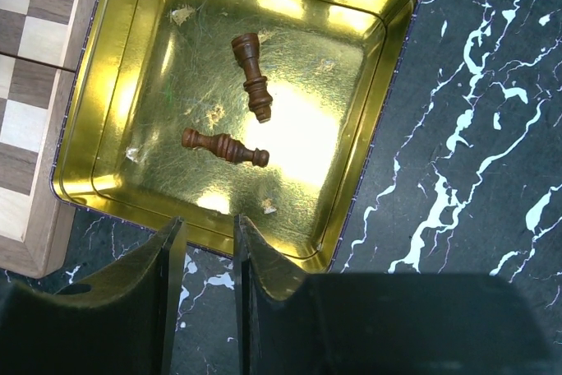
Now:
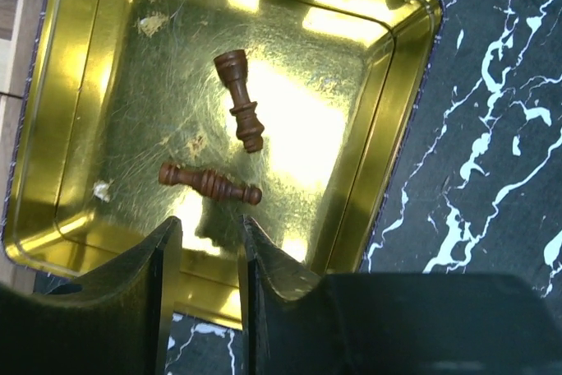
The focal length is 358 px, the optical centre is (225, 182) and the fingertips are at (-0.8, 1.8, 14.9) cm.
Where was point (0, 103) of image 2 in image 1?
[55, 75]
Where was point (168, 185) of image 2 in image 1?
[189, 148]
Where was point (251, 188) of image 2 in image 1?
[260, 150]
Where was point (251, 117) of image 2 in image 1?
[261, 90]
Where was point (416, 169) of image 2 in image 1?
[406, 141]
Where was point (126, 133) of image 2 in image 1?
[156, 105]
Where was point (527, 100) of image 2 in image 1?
[506, 81]
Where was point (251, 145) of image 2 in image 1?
[260, 113]
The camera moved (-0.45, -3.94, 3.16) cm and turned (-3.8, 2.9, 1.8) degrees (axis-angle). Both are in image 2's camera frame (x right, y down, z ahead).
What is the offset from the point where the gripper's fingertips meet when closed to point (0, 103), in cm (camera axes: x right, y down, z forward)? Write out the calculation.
Match in image 1: (55, 75)
Lens distortion: small
Without the rotation = (55, 75) rotated by (3.8, -2.9, -1.8) degrees = (24, 51)
Disparity in y = 51 - 103 = -52 px
Pixels from centre = 51 - 182 = -131 px
Depth = (focal length * move down - pixels from centre * move ahead) / disparity = (358 * (-3.94) - (-131) * 3.16) / (-52) = (-1410.52 - (-413.96)) / (-52) = -996.56 / (-52) = 19.2 cm
Right of the camera ≈ -12.3 cm
Down from the camera ≈ -4.3 cm
Offset = (right, down, depth) - fingertips = (-12.3, -4.3, 19.2) - (-0.8, 1.8, 14.9) = (-11.5, -6.1, 4.3) cm
Would the fingertips close on that exact spot? no
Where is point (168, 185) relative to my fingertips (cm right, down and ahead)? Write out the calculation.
Match in image 1: (189, 148)
Lens distortion: small
Without the rotation = (189, 148) rotated by (3.8, -2.9, -1.8) degrees = (169, 125)
Disparity in y = 125 - 185 = -60 px
Pixels from centre = 125 - 182 = -57 px
Depth = (focal length * move down - pixels from centre * move ahead) / disparity = (358 * (-3.94) - (-57) * 3.16) / (-60) = (-1410.52 - (-180.12)) / (-60) = -1230.4 / (-60) = 20.5 cm
Right of the camera = (x - centre x) * depth / focal length = (168 - 225) * 20.5 / 358 = -3.3 cm
Down from the camera = (y - centre y) * depth / focal length = (185 - 182) * 20.5 / 358 = 0.2 cm
Offset = (right, down, depth) - fingertips = (-3.3, 0.2, 20.5) - (-0.8, 1.8, 14.9) = (-2.5, -1.6, 5.6) cm
Would the fingertips close on that exact spot? no
